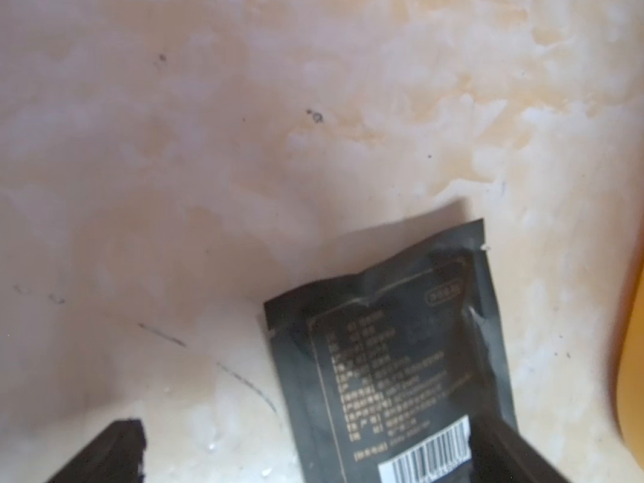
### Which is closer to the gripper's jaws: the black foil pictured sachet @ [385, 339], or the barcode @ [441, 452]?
The black foil pictured sachet.

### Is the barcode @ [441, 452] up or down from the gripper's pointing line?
Down.

